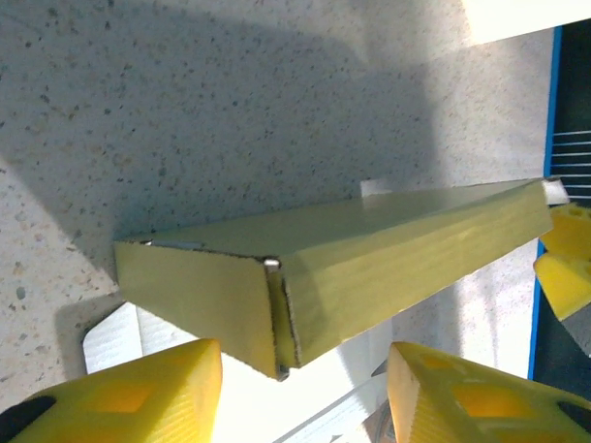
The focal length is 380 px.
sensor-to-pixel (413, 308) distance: 0.382 meters.
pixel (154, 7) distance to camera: 0.194 meters.
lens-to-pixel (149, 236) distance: 0.187 meters.
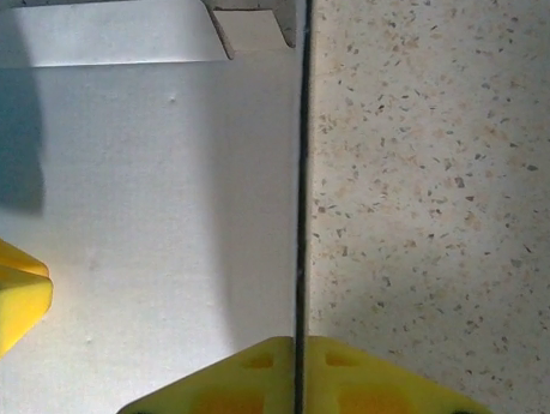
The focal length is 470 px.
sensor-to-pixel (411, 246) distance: 0.198 meters.
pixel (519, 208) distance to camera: 0.186 meters.
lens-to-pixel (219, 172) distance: 0.216 meters.
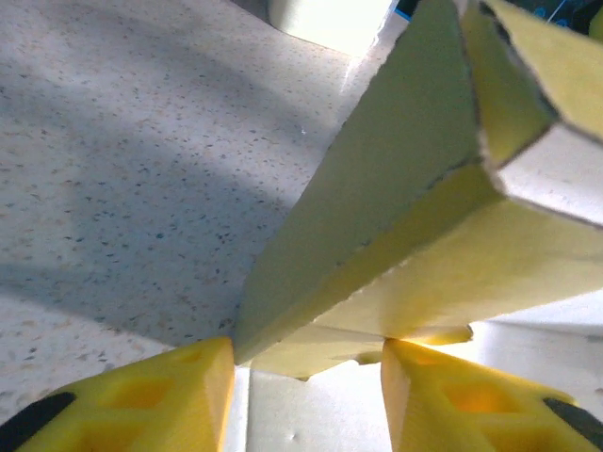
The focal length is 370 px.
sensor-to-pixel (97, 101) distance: 0.216 meters.
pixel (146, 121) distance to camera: 0.218 meters.
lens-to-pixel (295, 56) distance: 0.361 meters.
